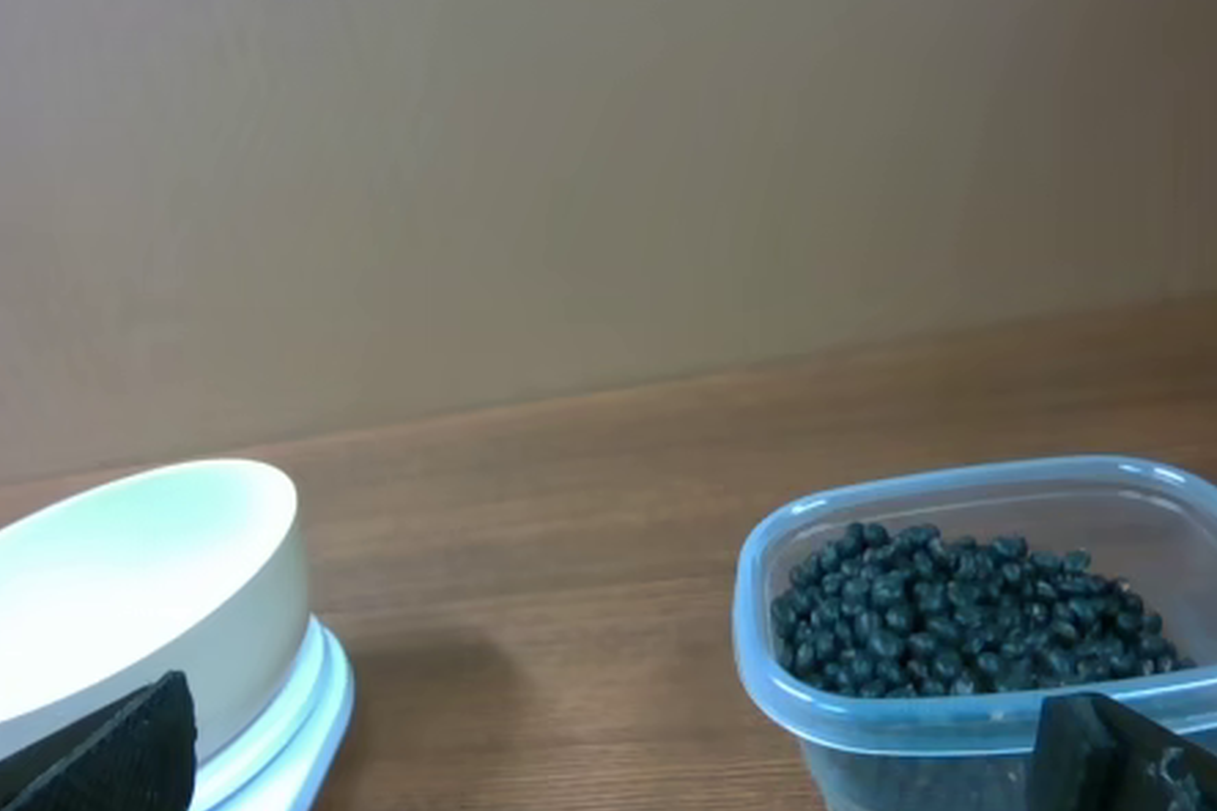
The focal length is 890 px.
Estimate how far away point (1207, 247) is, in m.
0.566
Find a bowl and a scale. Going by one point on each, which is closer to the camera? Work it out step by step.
Bowl: at (138, 584), depth ≈ 40.5 cm
Scale: at (261, 779), depth ≈ 32.4 cm
Depths: 32.4 < 40.5
Closer: scale
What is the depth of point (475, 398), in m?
0.664
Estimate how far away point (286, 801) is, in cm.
32.0
